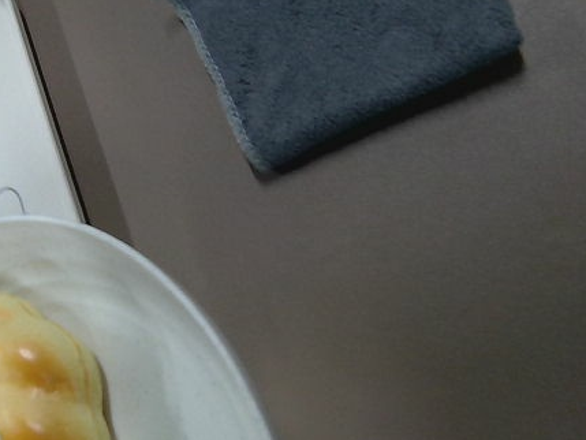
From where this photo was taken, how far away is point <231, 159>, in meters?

0.30 m

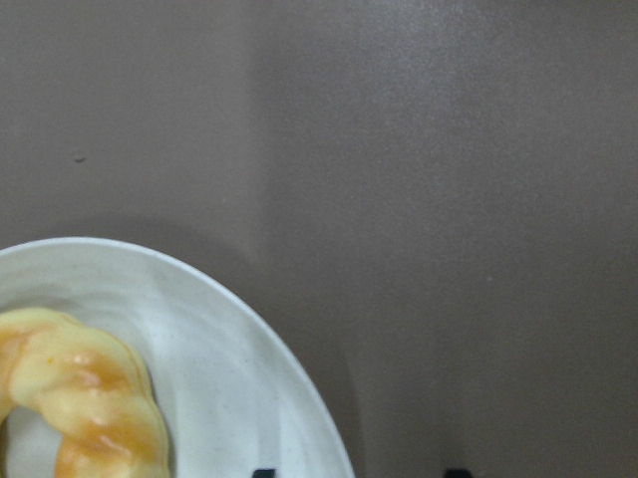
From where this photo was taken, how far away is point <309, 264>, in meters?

0.17 m

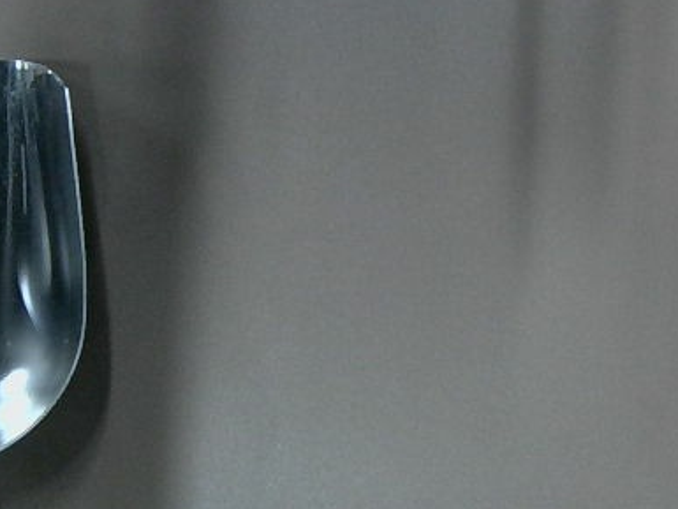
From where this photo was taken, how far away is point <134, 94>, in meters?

0.32 m

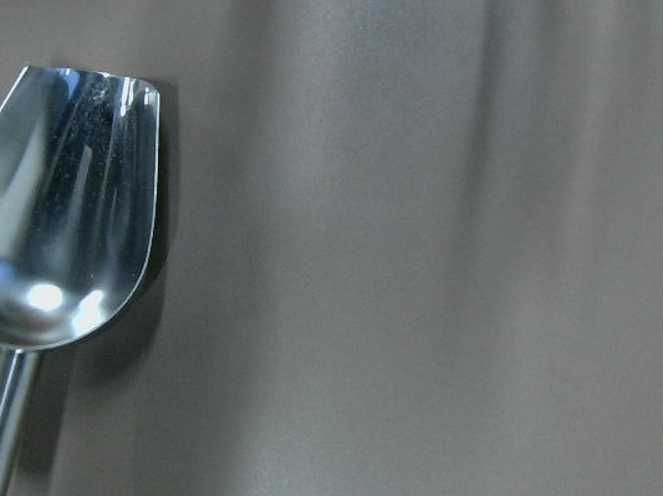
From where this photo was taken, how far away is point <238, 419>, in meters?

0.31 m

